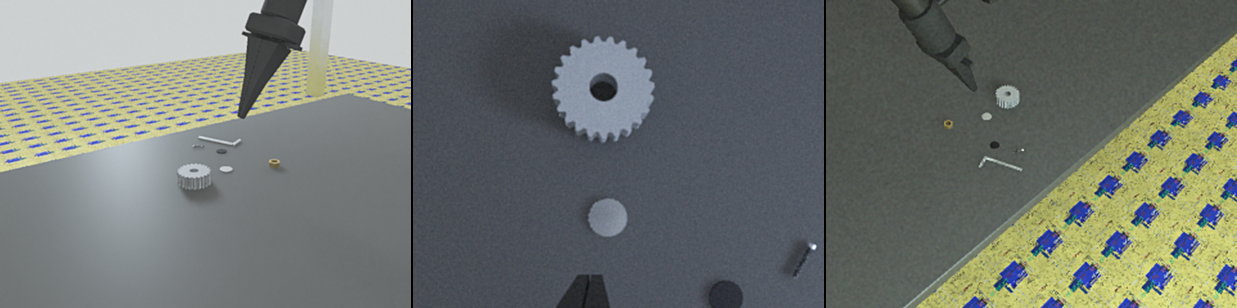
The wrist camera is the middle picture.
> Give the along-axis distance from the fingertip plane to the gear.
approx. 9.6 cm
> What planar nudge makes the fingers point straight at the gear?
right 0.4 cm / up 6.1 cm
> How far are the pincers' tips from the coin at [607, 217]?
approx. 8.5 cm
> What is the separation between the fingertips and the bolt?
approx. 14.0 cm
